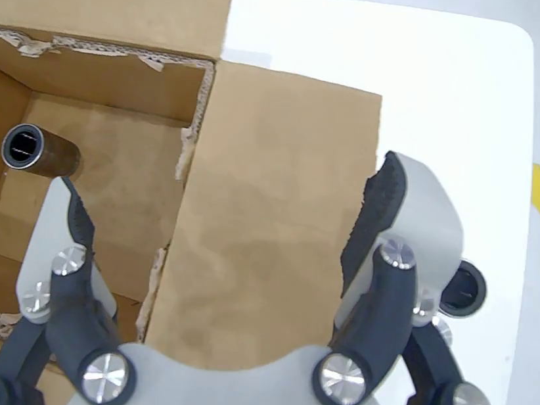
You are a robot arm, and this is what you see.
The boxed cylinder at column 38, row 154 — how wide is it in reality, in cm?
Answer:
About 4.8cm across.
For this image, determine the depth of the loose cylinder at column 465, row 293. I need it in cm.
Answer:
Its depth is about 26.5cm.
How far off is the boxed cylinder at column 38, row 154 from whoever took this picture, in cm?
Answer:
That's 32.3cm.
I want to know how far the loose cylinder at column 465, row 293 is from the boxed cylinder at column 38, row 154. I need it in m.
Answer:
Just about 0.436m.
